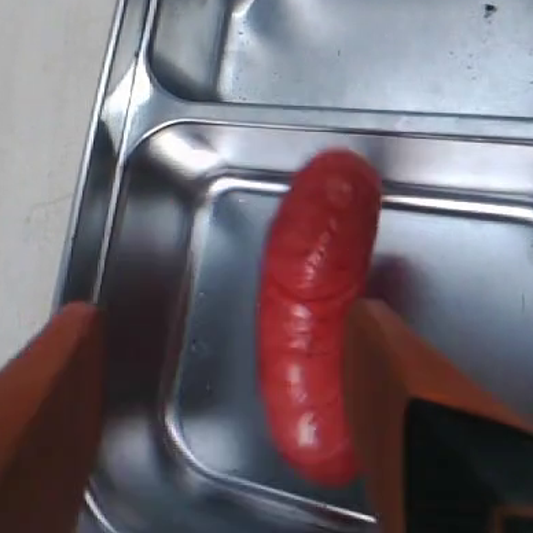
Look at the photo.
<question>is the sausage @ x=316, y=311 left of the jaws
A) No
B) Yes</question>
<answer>A</answer>
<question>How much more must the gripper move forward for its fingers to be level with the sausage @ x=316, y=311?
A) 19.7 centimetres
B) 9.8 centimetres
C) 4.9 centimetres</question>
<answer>C</answer>
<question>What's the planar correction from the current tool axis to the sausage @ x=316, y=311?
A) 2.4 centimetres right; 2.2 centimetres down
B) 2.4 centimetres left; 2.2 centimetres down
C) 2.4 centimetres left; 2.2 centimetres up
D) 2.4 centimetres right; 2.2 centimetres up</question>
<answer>A</answer>
